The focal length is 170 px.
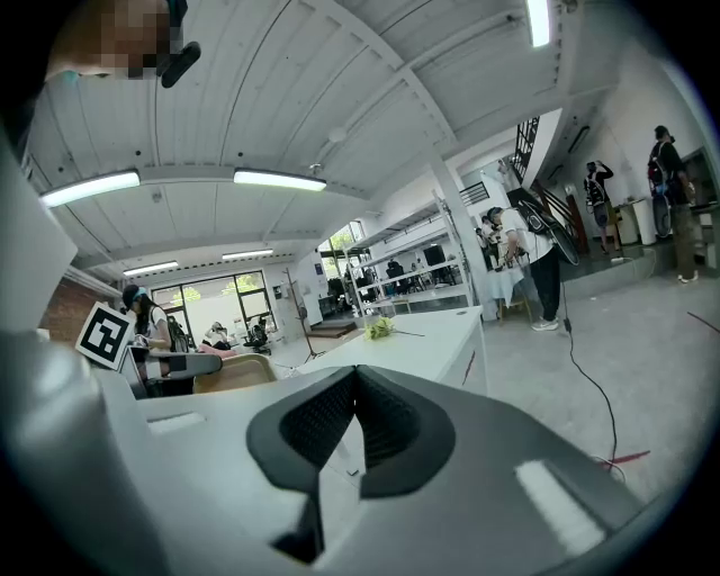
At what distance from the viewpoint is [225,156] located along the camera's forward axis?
1.37 meters

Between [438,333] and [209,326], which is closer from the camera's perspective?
[438,333]

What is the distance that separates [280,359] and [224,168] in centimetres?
365.9

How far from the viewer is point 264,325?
435.3cm

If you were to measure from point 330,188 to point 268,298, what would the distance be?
3.77 metres

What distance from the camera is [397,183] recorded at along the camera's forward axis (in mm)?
2805

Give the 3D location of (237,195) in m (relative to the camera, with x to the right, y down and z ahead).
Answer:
(-1.817, -1.374, 2.107)

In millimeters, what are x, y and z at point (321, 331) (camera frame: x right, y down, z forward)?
(-1036, 1319, 4733)

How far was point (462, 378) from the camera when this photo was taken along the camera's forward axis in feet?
4.25

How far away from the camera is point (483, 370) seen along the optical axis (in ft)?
2.60

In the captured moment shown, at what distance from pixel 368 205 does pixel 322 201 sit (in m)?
0.96

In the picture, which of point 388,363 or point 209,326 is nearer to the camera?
point 388,363

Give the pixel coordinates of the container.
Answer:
[231,372]

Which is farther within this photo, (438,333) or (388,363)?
(438,333)

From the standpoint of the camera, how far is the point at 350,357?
72.0 centimetres

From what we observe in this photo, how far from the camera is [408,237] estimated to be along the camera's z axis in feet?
23.62

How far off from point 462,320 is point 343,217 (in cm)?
375.6

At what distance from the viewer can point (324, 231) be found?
443.8 cm
